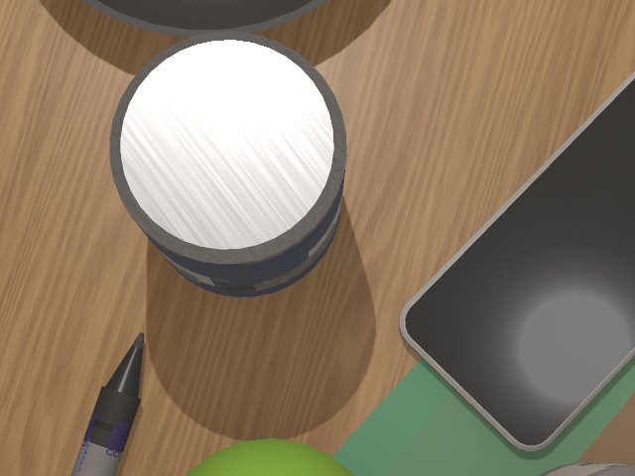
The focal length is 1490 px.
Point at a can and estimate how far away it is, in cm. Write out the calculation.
Pixel: (231, 161)
Edge pixels: (146, 233), (328, 86)
Size in the image = sqrt((328 - 146)^2 + (233 - 86)^2) = 234 px
Real size ≈ 7.3 cm
Depth = focal length * real size / size in the image = 1490 * 7.3 / 234 = 46.5 cm
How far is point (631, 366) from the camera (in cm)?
55.9
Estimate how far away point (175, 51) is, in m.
0.47
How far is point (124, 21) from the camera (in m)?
0.54
